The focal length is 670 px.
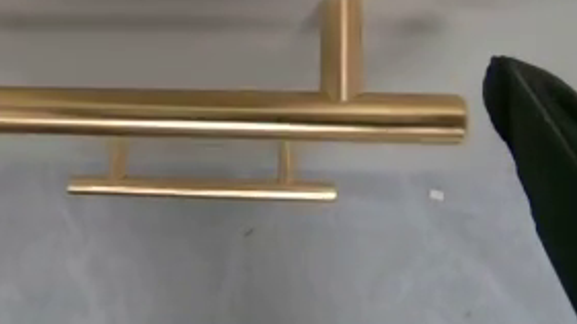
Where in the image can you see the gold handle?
[148,107]

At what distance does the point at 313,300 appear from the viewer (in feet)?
1.86

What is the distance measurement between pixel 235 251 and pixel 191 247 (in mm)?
36

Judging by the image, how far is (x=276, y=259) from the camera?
56.8cm

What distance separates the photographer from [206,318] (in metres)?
0.56

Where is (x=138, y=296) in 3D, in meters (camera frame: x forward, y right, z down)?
(0.552, -0.123, 0.109)

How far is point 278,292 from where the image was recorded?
1.853 ft

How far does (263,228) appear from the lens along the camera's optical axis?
0.57m

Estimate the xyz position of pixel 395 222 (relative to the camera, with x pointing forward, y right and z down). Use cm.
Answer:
(58.0, 8.5, 4.8)

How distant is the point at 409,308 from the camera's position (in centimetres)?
57.3

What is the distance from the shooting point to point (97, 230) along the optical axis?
0.56 m

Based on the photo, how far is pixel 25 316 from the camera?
1.763ft
